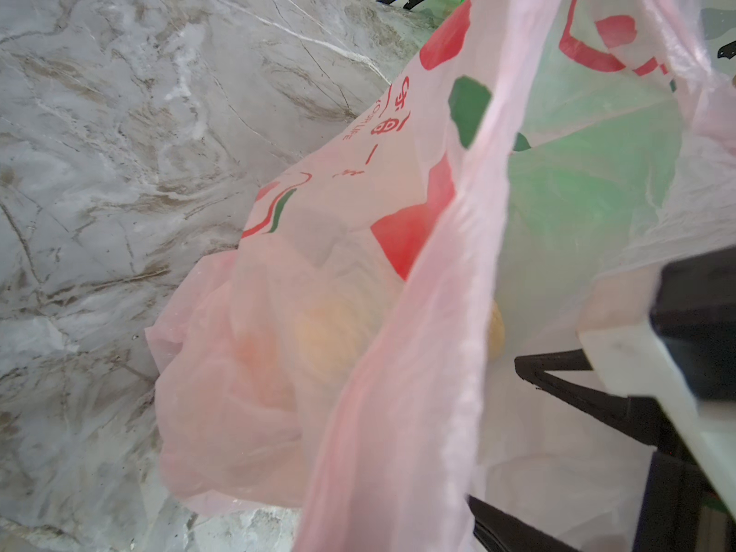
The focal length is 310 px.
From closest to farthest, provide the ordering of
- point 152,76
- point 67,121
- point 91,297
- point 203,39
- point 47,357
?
point 47,357
point 91,297
point 67,121
point 152,76
point 203,39

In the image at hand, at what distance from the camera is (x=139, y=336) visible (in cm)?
22.1

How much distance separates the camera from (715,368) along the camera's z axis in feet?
0.280

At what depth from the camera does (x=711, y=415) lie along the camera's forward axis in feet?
0.299

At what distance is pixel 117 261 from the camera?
232mm

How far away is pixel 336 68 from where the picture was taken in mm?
400

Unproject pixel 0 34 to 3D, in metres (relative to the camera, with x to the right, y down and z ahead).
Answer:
(-0.311, -0.192, 0.253)

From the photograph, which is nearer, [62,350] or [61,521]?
[61,521]

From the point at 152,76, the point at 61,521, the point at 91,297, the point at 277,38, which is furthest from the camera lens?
the point at 277,38

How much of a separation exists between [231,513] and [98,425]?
0.107 meters

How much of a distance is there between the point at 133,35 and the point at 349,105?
22.6 cm

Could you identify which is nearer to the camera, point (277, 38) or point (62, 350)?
point (62, 350)

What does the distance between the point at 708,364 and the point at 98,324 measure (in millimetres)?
313

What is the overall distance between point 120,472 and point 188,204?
0.197 m

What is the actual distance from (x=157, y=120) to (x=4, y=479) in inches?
10.87

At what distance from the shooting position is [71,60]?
0.269 meters

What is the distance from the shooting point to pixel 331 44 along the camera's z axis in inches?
16.23

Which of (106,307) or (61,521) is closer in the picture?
(61,521)

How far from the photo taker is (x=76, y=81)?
0.869 feet

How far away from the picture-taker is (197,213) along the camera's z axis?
0.883 feet

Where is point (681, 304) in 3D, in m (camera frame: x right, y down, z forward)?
(0.080, 0.007, 0.085)

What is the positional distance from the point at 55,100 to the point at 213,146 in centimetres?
12.5

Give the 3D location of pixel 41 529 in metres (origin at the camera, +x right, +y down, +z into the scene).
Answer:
(-0.199, 0.143, 0.168)
